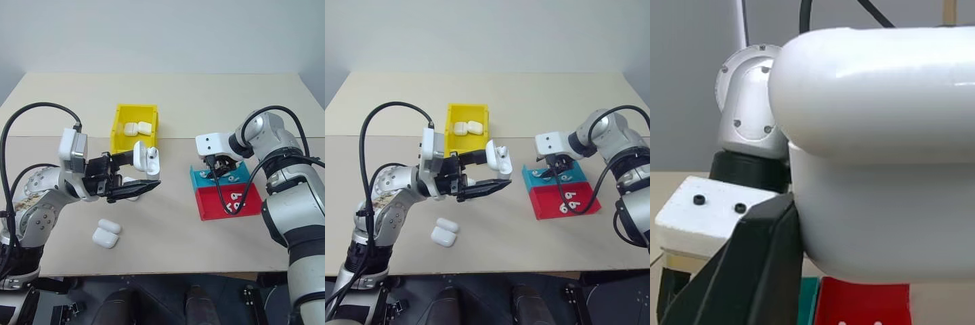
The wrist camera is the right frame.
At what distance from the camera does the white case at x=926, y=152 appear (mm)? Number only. 74
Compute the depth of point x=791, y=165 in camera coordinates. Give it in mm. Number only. 91
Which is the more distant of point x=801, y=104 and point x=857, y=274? point x=857, y=274
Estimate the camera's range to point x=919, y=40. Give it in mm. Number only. 73
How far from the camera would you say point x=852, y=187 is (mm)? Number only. 86
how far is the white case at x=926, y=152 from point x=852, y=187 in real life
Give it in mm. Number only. 17
